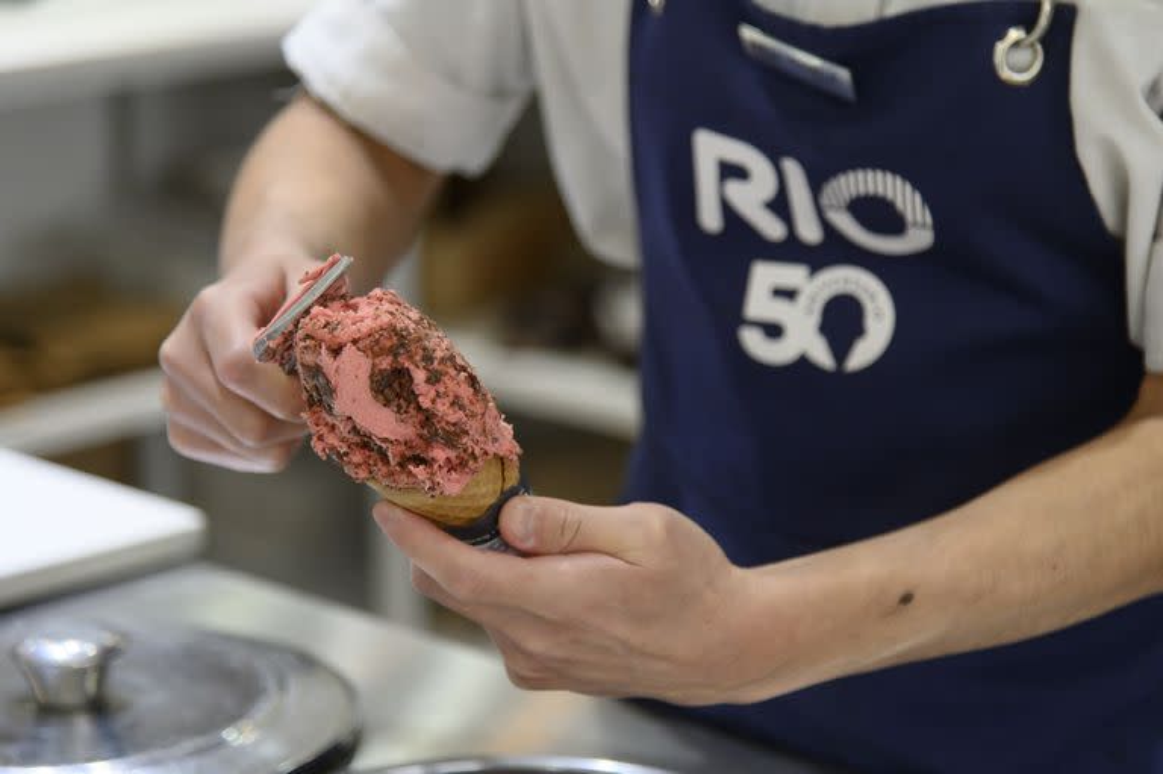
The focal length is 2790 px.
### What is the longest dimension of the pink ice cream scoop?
13.5 centimetres

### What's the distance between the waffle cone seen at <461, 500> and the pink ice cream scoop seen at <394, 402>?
5.2 centimetres

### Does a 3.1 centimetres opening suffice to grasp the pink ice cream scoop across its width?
No

